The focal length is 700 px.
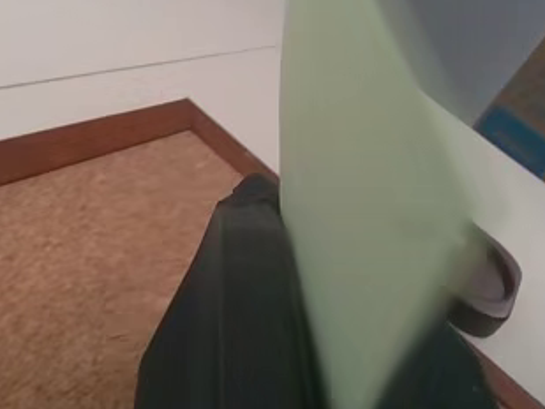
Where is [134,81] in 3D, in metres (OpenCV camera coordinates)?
(-0.073, -0.064, 0.357)

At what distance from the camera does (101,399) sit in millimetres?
179

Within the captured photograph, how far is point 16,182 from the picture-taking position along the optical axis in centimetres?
22.4

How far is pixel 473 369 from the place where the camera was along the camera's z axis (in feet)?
0.224

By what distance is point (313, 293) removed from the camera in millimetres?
70

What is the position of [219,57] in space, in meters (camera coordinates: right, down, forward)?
(-0.035, -0.096, 0.447)

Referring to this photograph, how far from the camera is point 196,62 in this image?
16.52 inches

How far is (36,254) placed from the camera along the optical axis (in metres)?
0.205

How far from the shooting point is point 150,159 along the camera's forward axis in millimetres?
281

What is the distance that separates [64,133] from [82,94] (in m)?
0.064

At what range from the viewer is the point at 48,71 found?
0.317 m

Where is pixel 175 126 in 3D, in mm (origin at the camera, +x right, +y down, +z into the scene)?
(-44, -36, 310)

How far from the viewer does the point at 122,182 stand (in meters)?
0.258
